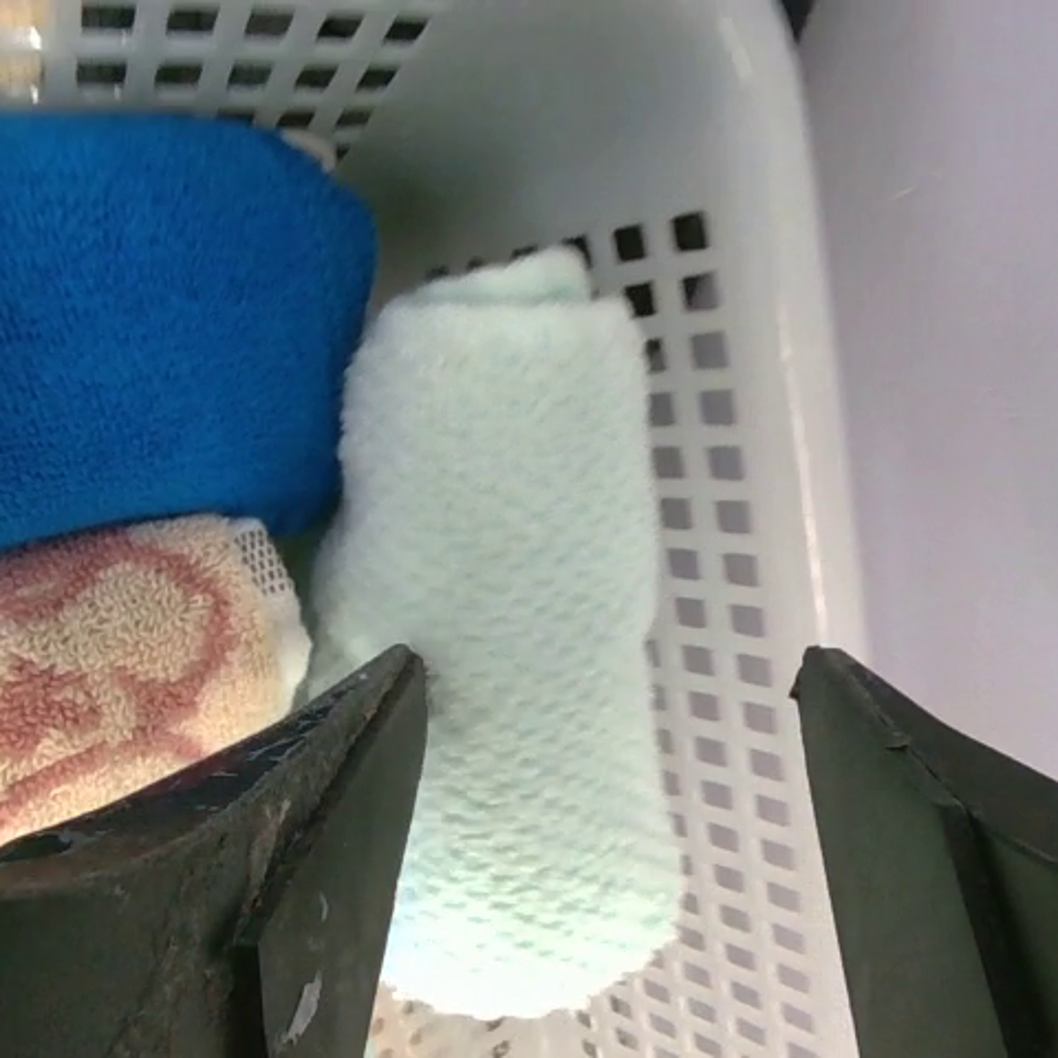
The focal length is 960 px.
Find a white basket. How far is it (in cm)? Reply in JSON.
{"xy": [536, 122], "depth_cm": 17.0}
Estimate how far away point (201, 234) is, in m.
0.137
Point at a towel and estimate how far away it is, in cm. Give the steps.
Position in the image: (36, 298)
Opposite edges: (41, 115), (41, 538)
Size in pixels = 538 - 115 = 423 px
Actual size ≈ 5.8 cm
Distance = focal length * actual size / size in pixels = 960 * 5.8 / 423 = 13.2 cm
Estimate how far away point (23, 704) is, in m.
0.126
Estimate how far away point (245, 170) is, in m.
0.143
